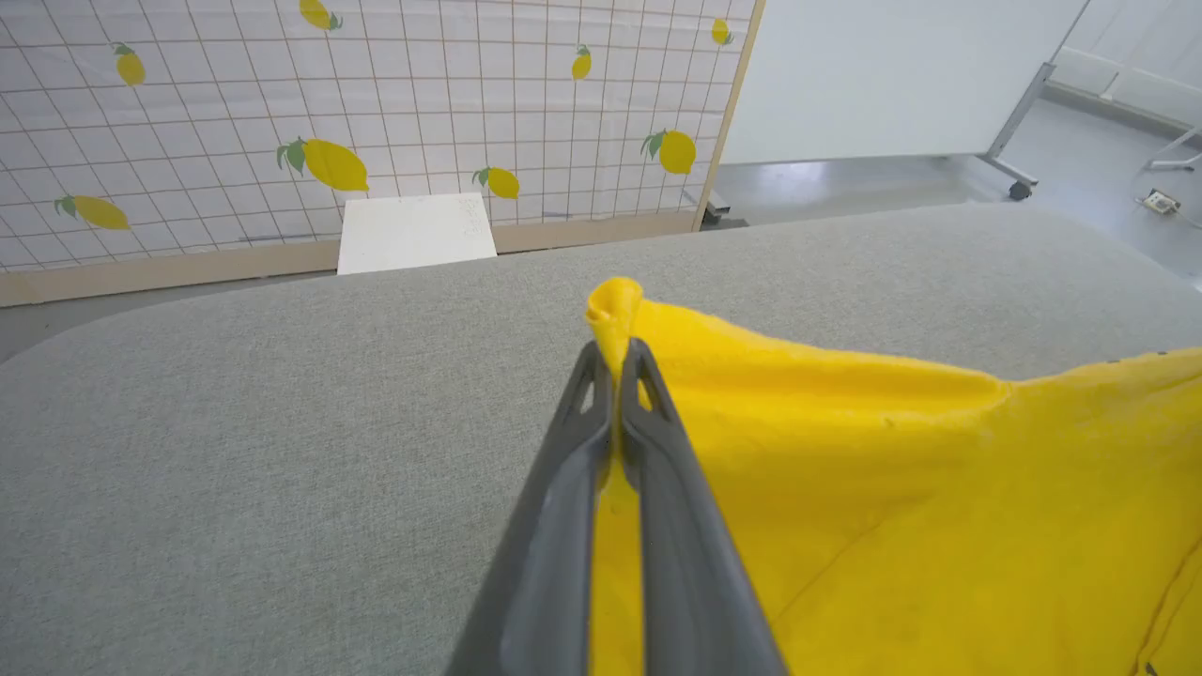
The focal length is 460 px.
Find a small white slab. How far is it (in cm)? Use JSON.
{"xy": [416, 232], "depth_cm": 71.0}
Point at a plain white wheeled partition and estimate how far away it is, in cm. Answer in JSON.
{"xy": [891, 76], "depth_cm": 112.9}
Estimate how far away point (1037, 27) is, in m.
1.158
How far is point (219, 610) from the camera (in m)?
0.169
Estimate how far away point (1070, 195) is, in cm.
147.6
